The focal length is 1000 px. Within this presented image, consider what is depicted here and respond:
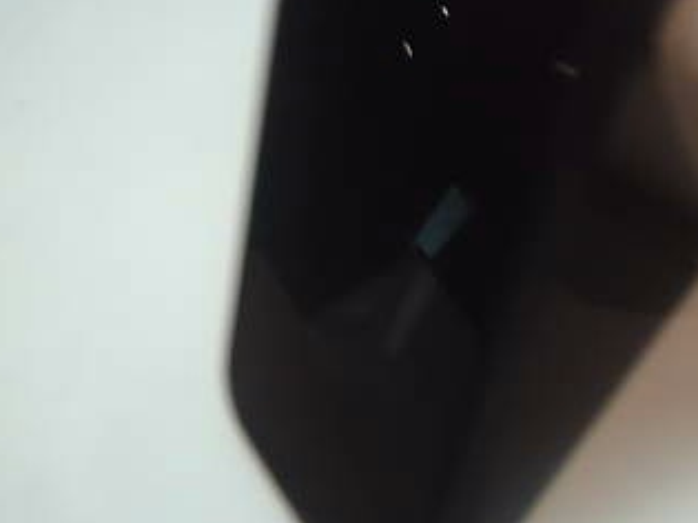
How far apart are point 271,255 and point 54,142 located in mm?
185

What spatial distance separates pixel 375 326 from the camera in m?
0.17

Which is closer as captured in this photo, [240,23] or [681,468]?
[681,468]

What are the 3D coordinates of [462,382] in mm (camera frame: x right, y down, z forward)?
(17, 18, 150)

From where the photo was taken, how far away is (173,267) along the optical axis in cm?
27.8

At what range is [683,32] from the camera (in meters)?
0.12

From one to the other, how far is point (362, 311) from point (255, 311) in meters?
0.04

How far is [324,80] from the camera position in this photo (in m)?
0.17

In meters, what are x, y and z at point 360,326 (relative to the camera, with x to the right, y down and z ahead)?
(0.002, 0.011, 0.171)

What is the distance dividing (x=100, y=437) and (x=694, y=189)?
18.4cm

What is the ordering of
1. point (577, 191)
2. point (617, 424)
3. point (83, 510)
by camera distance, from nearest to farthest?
1. point (577, 191)
2. point (617, 424)
3. point (83, 510)

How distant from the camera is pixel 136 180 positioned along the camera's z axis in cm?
30.5

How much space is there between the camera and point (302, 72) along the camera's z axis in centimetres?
17.8

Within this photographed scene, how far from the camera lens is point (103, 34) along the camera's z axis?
0.35m

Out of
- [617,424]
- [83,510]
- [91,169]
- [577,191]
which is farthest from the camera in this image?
[91,169]

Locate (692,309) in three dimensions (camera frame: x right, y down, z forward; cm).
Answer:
(5.6, 0.8, 16.6)

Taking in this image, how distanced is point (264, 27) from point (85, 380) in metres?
0.11

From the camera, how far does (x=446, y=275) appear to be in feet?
0.50

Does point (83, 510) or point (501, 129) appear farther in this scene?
point (83, 510)

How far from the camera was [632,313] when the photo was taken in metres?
0.17

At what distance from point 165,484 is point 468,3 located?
6.12 inches

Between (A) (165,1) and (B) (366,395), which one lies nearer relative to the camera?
(B) (366,395)

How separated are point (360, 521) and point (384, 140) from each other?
6.8cm
